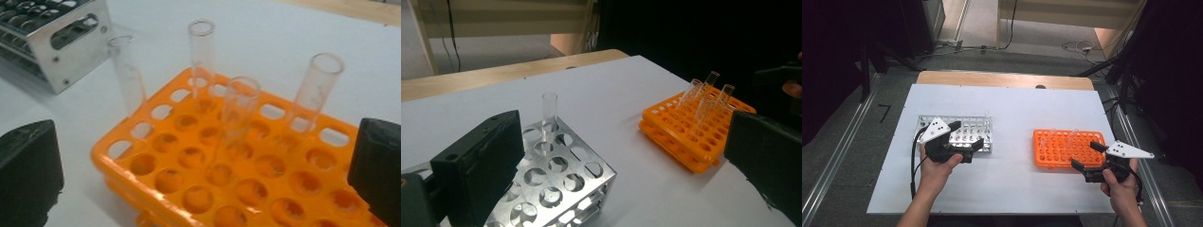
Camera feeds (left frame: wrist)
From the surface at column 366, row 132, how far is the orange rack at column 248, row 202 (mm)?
About 99 millimetres.
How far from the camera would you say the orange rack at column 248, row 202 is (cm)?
16.5 centimetres, roughly.
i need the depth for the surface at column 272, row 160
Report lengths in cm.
It's 18.5 centimetres away.
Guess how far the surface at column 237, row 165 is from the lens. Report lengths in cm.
Estimated at 18.2 centimetres.
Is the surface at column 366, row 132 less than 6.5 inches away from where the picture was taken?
yes
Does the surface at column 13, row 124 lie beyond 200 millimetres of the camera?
yes
